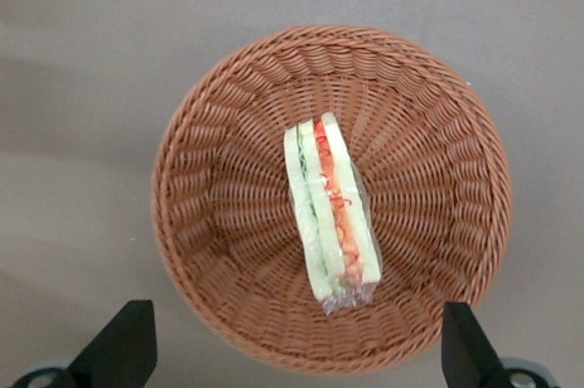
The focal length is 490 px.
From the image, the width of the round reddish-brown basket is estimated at 29cm.
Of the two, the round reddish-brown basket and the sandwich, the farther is the round reddish-brown basket.
